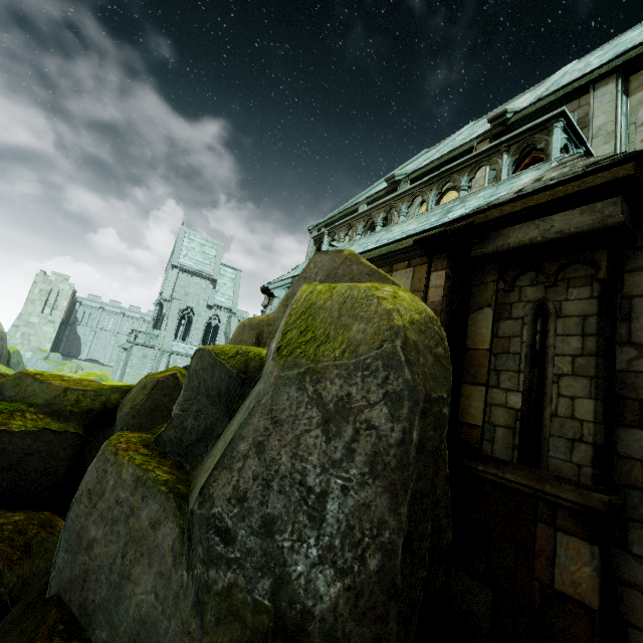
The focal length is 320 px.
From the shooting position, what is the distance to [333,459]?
2449 mm

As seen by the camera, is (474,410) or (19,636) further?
(474,410)

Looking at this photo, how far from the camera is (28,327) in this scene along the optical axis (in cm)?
4759

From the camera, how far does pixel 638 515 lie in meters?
3.73

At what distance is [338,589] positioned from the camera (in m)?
2.27

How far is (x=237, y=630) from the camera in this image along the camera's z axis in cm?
226

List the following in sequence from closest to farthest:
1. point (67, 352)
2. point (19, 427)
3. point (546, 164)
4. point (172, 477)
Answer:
1. point (172, 477)
2. point (19, 427)
3. point (546, 164)
4. point (67, 352)

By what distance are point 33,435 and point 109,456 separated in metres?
3.33

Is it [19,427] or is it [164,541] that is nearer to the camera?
[164,541]

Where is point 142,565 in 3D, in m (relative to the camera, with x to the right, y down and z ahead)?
(-1.54, 2.10, 2.77)

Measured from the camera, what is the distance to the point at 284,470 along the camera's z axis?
2.56m

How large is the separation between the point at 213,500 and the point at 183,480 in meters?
0.95

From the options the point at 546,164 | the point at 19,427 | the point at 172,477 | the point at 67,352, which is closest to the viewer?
the point at 172,477

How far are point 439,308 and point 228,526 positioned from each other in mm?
4482

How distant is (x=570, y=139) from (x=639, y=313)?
4.52 metres

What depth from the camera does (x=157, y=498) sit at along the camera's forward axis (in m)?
2.99

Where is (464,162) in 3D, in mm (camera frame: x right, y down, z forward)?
(3573, -3974, 8023)

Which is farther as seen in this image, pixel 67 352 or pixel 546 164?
pixel 67 352

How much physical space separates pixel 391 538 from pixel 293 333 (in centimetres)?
187

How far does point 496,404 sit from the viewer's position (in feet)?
16.5

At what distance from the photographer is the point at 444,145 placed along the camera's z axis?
50.0ft

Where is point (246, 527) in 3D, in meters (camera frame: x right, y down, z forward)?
(-0.59, 1.63, 2.53)

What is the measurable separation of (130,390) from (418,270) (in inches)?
277
